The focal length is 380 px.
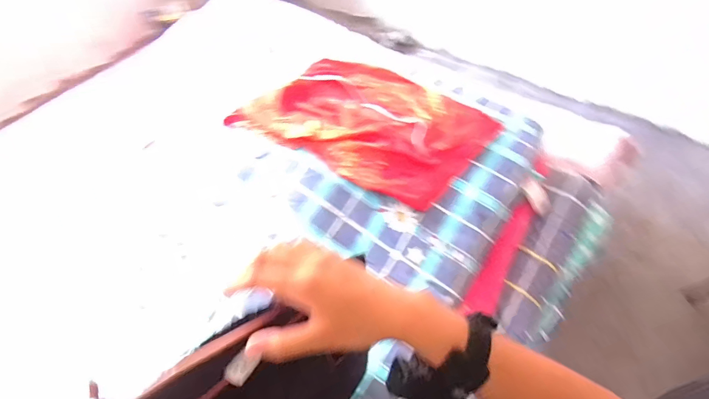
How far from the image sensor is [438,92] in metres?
1.155

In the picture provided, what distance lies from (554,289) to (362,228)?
51.8 cm

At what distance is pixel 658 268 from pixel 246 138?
5.099 feet

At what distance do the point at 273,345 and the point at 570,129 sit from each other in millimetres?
1409

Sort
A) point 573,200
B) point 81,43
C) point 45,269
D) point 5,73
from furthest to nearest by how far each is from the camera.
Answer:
point 81,43
point 5,73
point 573,200
point 45,269

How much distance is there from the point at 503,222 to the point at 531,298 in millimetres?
193

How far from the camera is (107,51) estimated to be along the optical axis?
2.142m

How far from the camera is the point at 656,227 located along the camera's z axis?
1484mm

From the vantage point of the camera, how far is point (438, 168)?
0.965m

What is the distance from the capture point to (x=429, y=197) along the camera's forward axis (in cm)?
94.2

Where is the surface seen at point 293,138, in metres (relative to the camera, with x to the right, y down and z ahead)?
(-0.160, -0.160, 1.004)

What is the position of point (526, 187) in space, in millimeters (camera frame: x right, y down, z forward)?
(442, -30, 988)

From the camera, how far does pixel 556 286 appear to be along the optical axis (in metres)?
0.977

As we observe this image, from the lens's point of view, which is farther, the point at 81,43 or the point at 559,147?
the point at 81,43

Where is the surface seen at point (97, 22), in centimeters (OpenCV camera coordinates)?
(-137.5, -94.6, 205.7)

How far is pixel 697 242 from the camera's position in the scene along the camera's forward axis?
1403 millimetres

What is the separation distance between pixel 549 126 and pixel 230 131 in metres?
1.114

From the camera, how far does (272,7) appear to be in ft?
5.716

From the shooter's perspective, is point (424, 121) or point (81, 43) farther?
point (81, 43)

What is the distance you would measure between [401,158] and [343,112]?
22.4cm

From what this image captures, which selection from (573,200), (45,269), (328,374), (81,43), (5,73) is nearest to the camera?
(328,374)

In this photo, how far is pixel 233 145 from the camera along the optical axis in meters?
1.043

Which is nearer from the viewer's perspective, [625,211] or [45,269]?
[45,269]
